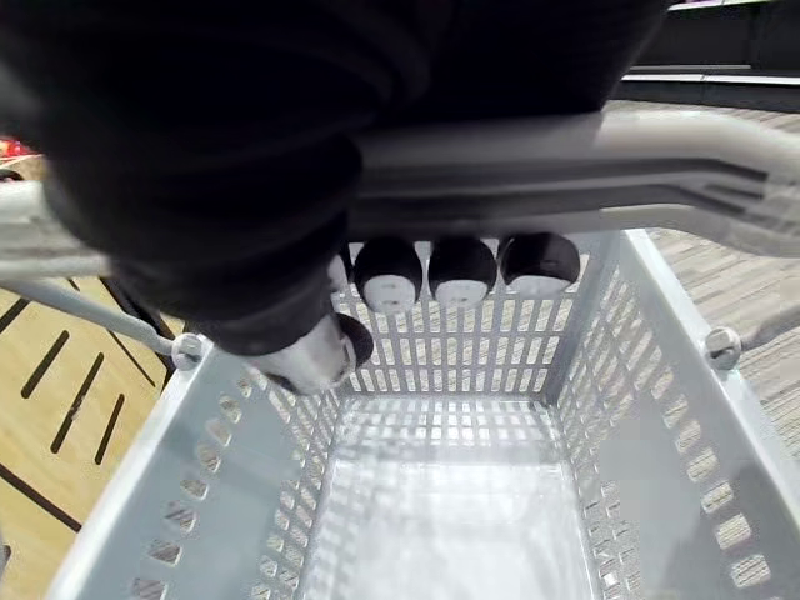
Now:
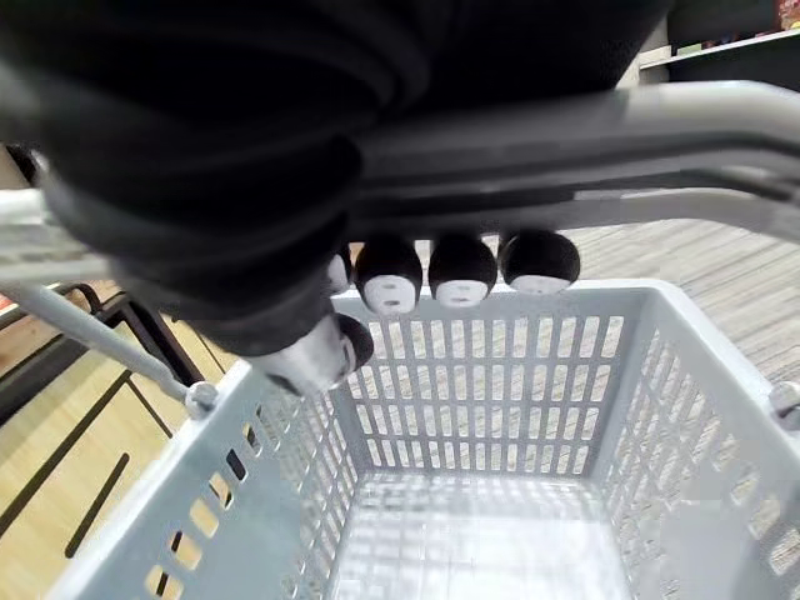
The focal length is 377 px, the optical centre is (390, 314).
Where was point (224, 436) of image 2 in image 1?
hidden
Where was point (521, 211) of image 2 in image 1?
on the gripper
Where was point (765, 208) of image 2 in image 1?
on the gripper
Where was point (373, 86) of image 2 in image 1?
on the gripper
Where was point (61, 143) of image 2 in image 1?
on the gripper
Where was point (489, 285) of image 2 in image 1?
on the gripper
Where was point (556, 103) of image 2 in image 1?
on the gripper
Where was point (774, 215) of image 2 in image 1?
on the gripper
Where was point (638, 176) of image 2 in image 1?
on the gripper
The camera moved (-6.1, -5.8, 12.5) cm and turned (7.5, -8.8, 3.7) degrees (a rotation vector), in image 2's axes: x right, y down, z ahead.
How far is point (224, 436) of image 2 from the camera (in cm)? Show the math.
Same point in image 1: hidden, so can't triangulate
Depth ≈ 19.4 cm
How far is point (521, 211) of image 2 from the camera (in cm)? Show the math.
Same point in image 1: it moves with the camera, so can't triangulate
Depth ≈ 7.9 cm
